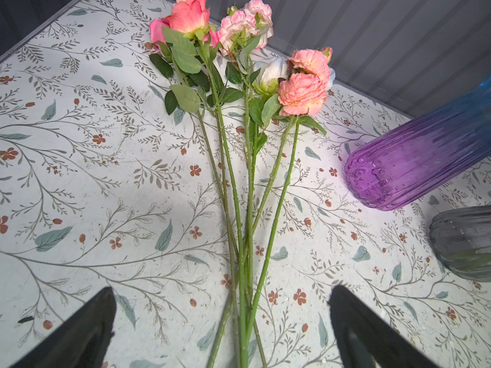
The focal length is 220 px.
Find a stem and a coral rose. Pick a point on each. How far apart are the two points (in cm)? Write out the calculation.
Stem: pixel (281, 200), depth: about 29.1 cm
Coral rose: pixel (303, 92), depth: about 31.0 cm
Difference in the image plane: about 14.6 cm
Depth difference = 31.0 - 29.1 = 1.9 cm
Straight-line distance = sqrt(difference in the image plane^2 + depth difference^2) = sqrt(14.6^2 + 1.9^2) = 14.7 cm
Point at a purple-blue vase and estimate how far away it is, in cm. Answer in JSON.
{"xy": [407, 162], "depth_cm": 28.3}
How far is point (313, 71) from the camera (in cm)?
33.5
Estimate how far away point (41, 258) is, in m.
0.210
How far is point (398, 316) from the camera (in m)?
0.287
